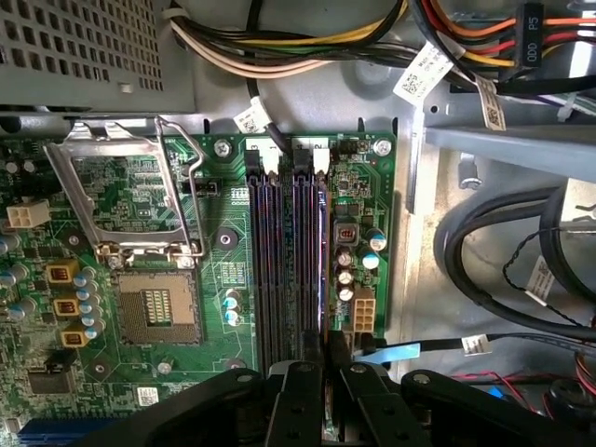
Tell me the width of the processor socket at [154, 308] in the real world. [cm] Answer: Something like 4.1 centimeters.
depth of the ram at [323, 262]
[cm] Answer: Maybe 16.7 centimeters.
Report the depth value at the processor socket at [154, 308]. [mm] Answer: Its depth is about 190 millimeters.
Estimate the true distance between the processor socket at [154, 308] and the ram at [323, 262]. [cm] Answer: 9.3 centimeters or so.
